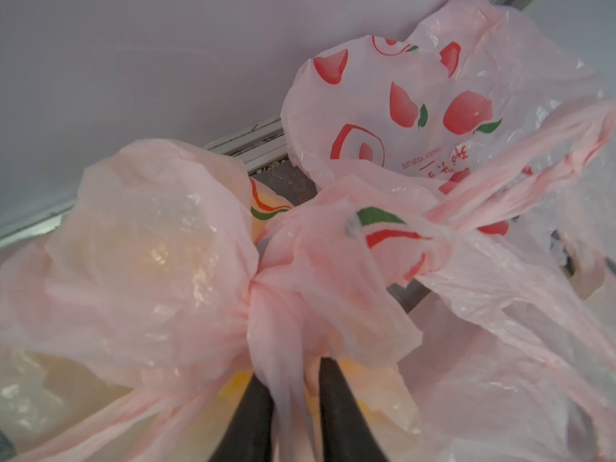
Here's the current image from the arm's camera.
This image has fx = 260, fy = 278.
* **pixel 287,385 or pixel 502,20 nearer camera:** Pixel 287,385.
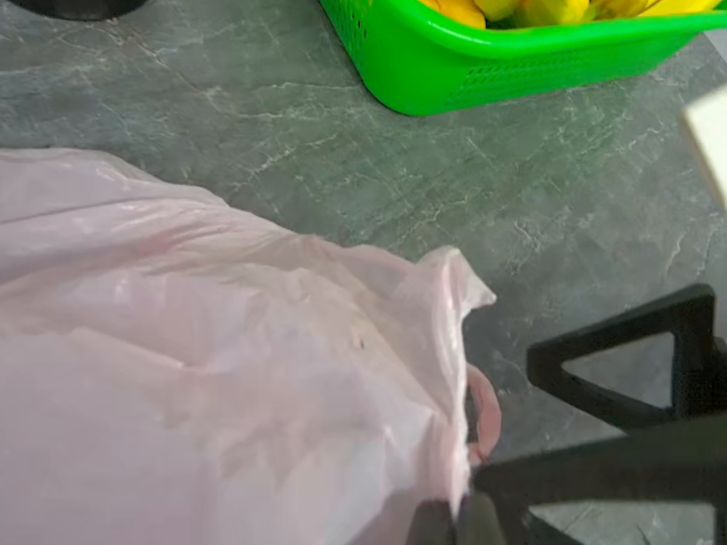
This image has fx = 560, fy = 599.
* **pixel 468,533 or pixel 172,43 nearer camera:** Pixel 468,533.
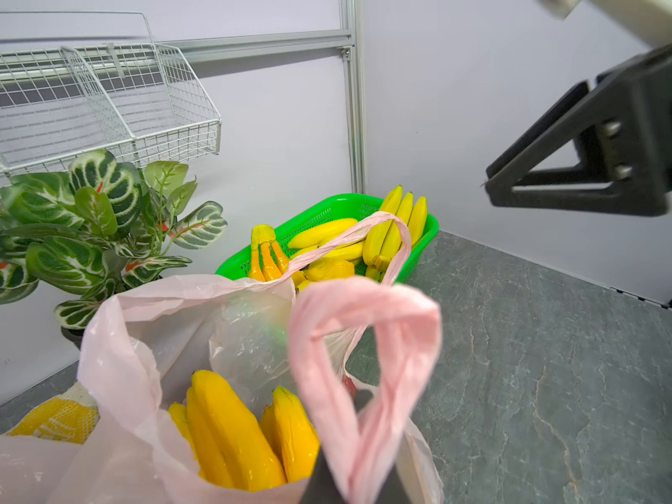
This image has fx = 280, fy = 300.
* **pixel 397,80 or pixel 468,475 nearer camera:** Pixel 468,475.
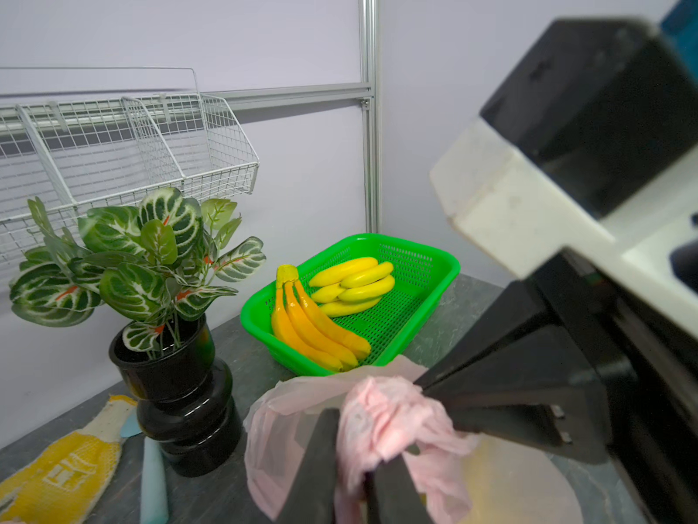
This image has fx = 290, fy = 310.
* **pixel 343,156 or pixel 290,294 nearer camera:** Pixel 290,294.
